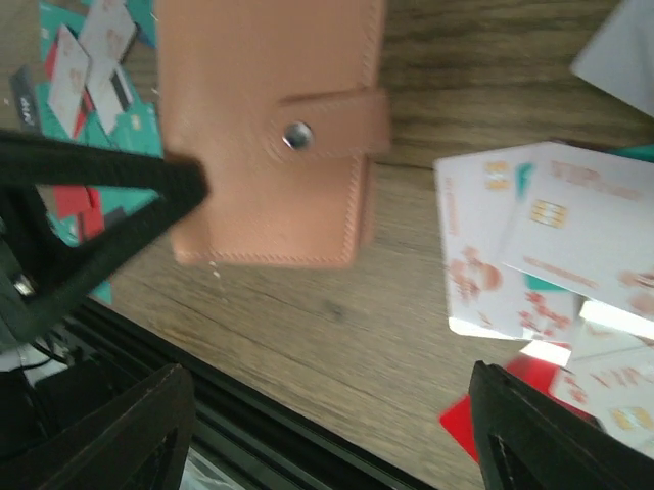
Question: I need to point straight at the white VIP card at (72,65). How much left/right, how much up/down?
Answer: left: 23.5 centimeters and up: 6.7 centimeters

Question: How deep is the white VIP card at (72,65) relative to the fingertips, in the gripper's pointing direction?
Answer: 31.7 centimeters

Question: Going 9.6 centimeters along the direction the fingers point: short of the card holder at (273,101) still?
Answer: no

Question: Compute the lateral displacement of the card holder at (273,101) from the center of the fingertips.
Answer: left: 2.0 centimeters

Question: Is the card holder at (273,101) higher or lower than the gripper's aim point in the wrist camera, and by what distance?
Answer: up: 5.8 centimeters

